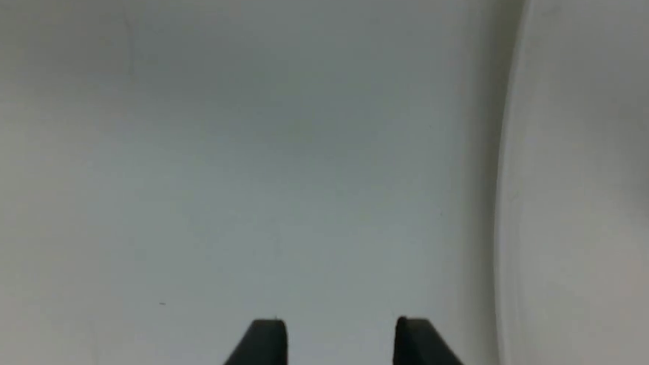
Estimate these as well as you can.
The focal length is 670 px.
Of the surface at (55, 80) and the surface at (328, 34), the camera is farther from the surface at (328, 34).
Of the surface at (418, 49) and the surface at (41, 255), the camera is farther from the surface at (418, 49).
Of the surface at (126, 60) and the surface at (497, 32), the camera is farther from the surface at (497, 32).
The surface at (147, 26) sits 8 in from the camera.
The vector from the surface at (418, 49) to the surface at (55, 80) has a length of 5 in.
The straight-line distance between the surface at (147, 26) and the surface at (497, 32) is 5 in.
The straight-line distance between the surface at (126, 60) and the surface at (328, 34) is 3 in.
